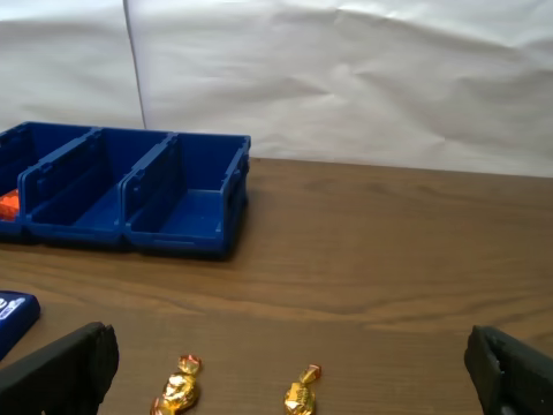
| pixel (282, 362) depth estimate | 29cm. |
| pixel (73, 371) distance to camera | 8cm. |
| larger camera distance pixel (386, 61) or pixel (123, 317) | Pixel (386, 61). |
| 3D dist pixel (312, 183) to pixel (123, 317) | 31cm. |
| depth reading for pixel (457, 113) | 55cm. |
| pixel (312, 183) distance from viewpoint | 55cm. |
